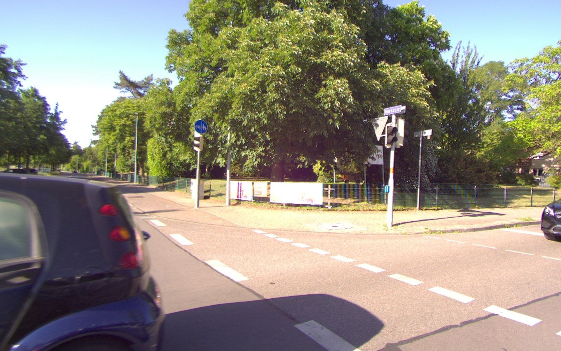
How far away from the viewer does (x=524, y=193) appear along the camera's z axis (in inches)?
785

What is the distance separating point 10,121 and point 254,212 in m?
39.0

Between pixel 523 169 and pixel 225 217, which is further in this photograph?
pixel 523 169

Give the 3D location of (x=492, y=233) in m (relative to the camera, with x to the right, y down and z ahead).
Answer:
(5.57, 1.46, 8.28)

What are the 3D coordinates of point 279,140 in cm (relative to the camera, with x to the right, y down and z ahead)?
(-3, -135, 1303)

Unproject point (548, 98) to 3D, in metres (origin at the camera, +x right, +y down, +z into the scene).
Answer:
(18.83, -5.21, 22.00)

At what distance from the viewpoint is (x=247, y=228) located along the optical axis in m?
8.98

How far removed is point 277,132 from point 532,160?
5680 cm

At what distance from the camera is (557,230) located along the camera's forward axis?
26.8 ft

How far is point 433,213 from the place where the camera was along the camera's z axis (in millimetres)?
11175

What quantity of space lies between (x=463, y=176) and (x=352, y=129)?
9314 millimetres

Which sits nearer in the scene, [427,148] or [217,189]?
[427,148]

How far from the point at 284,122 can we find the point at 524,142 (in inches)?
926

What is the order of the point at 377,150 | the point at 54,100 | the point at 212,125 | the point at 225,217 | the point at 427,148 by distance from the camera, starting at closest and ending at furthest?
the point at 225,217 → the point at 377,150 → the point at 212,125 → the point at 427,148 → the point at 54,100

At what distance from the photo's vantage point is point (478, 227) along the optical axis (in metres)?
9.28

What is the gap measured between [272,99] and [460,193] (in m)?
12.4

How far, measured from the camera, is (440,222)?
9.45 metres

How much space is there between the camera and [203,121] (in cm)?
1436

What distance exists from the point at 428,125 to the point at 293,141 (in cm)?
651

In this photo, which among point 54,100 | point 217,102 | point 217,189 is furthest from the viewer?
point 54,100

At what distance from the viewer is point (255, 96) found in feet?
36.8

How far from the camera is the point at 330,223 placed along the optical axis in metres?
9.47

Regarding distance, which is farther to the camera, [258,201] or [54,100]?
[54,100]
